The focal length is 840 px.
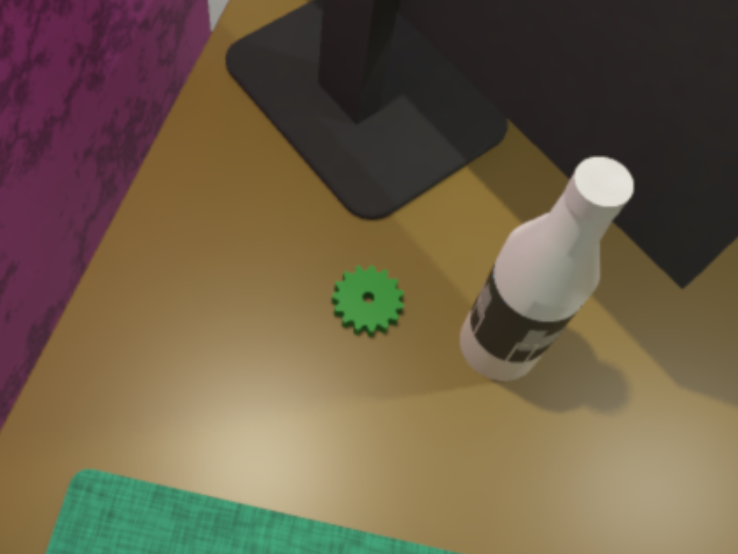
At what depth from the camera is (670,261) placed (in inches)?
20.71

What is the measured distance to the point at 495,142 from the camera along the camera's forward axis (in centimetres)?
71.7

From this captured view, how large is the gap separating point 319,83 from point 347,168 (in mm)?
90

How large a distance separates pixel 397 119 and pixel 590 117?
0.24 m

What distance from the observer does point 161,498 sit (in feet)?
1.87

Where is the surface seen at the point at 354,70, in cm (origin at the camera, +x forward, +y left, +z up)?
(65.9, 1.2, 16.4)

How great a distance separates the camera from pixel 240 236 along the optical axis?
665mm

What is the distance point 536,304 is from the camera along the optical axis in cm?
51.4

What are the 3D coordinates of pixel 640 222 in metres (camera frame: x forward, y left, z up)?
(0.528, -0.166, 0.034)

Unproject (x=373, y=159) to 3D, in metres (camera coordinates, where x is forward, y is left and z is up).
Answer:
(0.696, -0.003, 0.098)

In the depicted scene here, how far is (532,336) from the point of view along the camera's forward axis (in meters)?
0.55

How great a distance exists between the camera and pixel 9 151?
0.78 metres

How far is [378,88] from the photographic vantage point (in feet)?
2.25

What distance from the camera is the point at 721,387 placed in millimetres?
650

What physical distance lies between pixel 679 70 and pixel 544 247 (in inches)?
4.61
